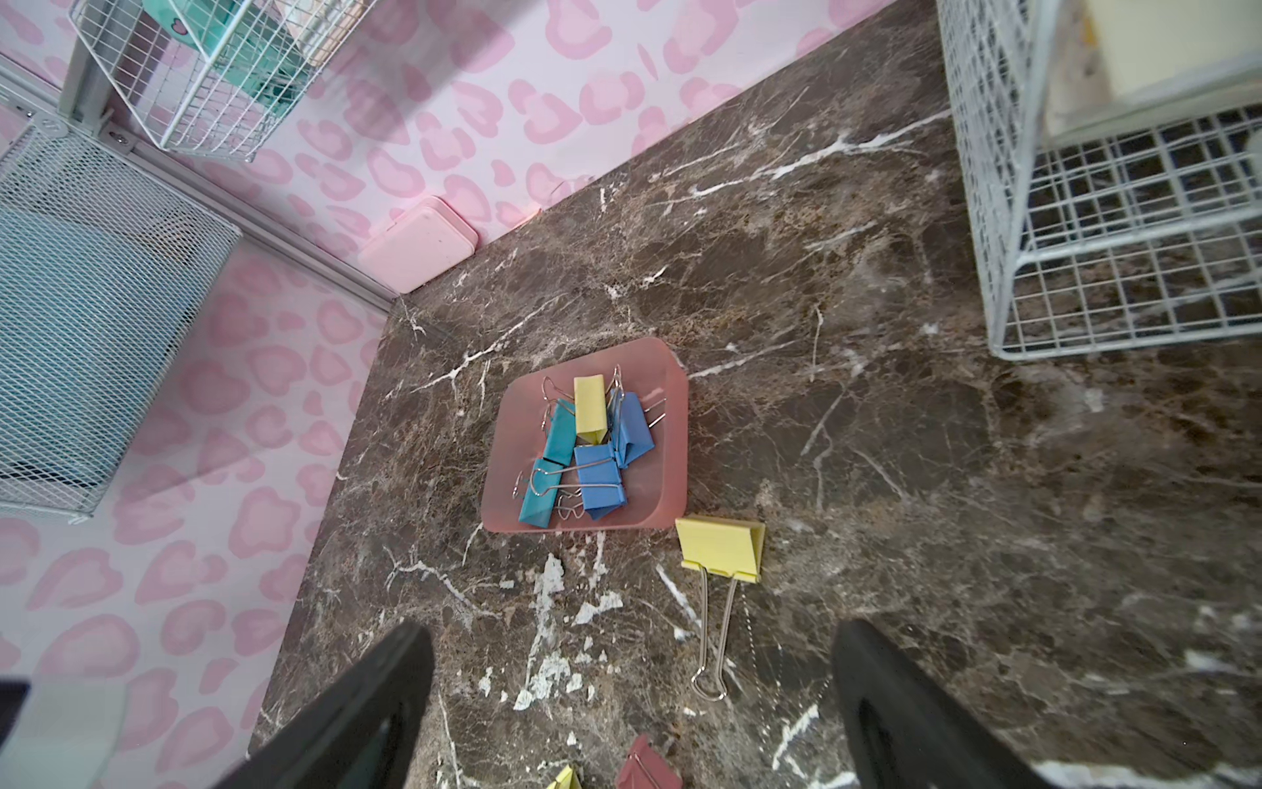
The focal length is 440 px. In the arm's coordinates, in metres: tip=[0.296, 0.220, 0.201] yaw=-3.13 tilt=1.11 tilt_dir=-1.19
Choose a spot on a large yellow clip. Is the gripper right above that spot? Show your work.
Large yellow clip: pixel (720, 551)
Spot straight below the gripper: (844, 665)
Offset right in the picture ≈ -0.054 m
Offset up in the picture ≈ 0.057 m
Picture right, in the arm's axes = (cos(yaw), sin(yaw)) = (cos(-3.13), sin(-3.13)) = (-1.000, -0.012)
Picture up, in the arm's axes = (-sin(yaw), cos(yaw)) = (0.012, -1.000)
Move = offset right × picture right + offset up × picture up = -0.054 × (-1.000, -0.012) + 0.057 × (0.012, -1.000) = (0.055, -0.056) m
New position = tip + move = (0.296, 0.220) + (0.055, -0.056) = (0.351, 0.164) m
Length of the move = √(0.055² + (-0.056)²) = 0.078 m
Lined up (within 0.02 m)? 0.078 ≥ 0.02, so no
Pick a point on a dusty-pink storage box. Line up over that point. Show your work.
Dusty-pink storage box: pixel (672, 438)
Spot straight below the gripper: (844, 665)
Offset right in the picture ≈ -0.072 m
Offset up in the picture ≈ 0.124 m
Picture right, in the arm's axes = (cos(yaw), sin(yaw)) = (cos(-3.13), sin(-3.13)) = (-1.000, -0.012)
Picture up, in the arm's axes = (-sin(yaw), cos(yaw)) = (0.012, -1.000)
Move = offset right × picture right + offset up × picture up = -0.072 × (-1.000, -0.012) + 0.124 × (0.012, -1.000) = (0.073, -0.123) m
New position = tip + move = (0.296, 0.220) + (0.073, -0.123) = (0.369, 0.097) m
Length of the move = √(0.073² + (-0.123)²) = 0.143 m
Lined up to begin with (within 0.02 m)? 0.143 ≥ 0.02, so no
